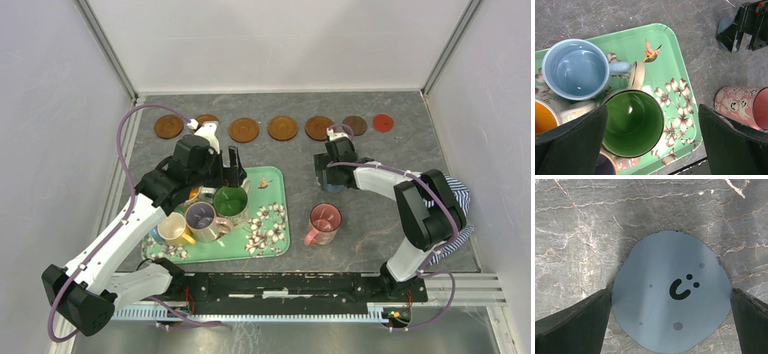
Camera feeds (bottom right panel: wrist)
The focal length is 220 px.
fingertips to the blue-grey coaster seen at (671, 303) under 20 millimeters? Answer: Yes
